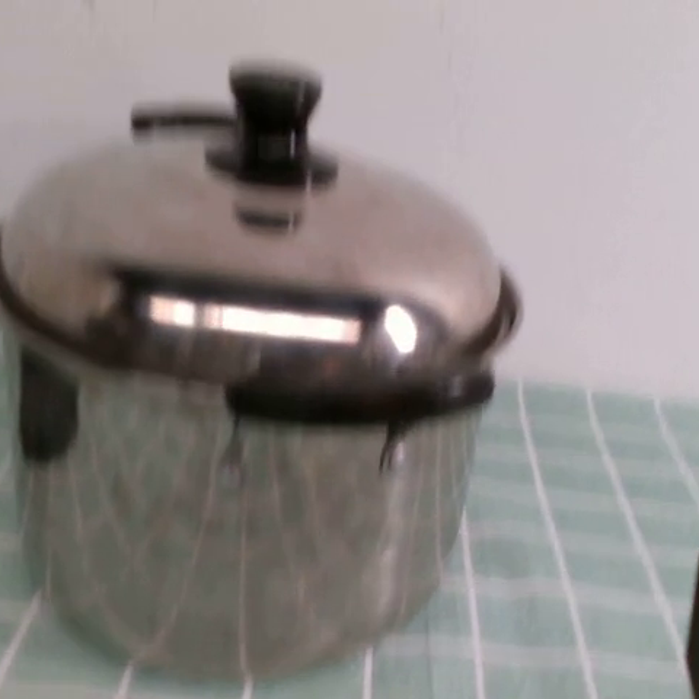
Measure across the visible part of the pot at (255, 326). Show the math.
Physical span ≈ 20.8 cm
Opposite edges: (17, 413), (515, 323)
Span in pixels = √((515 − 17)² + (413 − 323)²) = 506 px
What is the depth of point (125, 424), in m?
0.305
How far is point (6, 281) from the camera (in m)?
0.333
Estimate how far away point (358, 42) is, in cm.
51.3
